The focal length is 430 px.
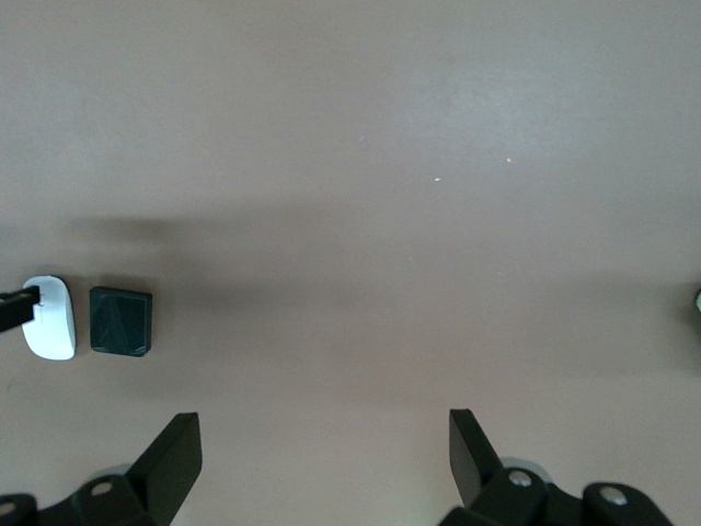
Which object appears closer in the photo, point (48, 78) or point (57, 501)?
point (48, 78)

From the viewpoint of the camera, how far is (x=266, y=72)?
1.526ft

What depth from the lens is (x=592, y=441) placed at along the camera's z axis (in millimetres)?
565

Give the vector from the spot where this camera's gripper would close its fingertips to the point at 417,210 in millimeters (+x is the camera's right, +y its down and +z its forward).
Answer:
(87, -123, 334)

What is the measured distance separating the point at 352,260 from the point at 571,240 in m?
0.262

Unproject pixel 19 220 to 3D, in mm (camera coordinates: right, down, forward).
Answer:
(-409, -54, 514)

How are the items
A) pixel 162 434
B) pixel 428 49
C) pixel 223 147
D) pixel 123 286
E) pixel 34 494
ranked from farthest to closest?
1. pixel 34 494
2. pixel 123 286
3. pixel 223 147
4. pixel 428 49
5. pixel 162 434

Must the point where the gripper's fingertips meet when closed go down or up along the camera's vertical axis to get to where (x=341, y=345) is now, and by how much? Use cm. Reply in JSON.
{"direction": "down", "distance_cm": 4.4}

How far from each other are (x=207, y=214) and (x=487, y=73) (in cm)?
35.6

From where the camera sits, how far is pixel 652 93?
0.459 metres

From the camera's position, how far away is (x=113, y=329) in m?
0.526

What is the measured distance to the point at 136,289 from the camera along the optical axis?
531 mm

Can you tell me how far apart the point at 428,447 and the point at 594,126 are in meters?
0.449

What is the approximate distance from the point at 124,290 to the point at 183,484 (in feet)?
1.502

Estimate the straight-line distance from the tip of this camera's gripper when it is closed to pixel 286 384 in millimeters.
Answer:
412

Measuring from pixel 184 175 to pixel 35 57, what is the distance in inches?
7.96

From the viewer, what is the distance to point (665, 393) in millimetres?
545

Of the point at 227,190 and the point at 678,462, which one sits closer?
the point at 227,190

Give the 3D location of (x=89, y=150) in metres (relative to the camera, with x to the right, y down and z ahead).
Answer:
(-0.308, -0.133, 0.491)

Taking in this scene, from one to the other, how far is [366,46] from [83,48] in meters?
0.312

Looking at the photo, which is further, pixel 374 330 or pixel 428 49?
pixel 374 330

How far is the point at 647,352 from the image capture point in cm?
53.2

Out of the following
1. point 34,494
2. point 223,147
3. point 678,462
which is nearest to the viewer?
point 223,147

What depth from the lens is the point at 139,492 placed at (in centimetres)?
11.1

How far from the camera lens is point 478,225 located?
1.639 ft

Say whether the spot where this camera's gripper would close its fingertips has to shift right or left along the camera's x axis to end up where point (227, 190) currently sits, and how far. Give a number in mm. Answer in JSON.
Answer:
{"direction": "left", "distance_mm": 137}

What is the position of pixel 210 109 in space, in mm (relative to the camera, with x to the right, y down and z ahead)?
(-160, -176, 476)
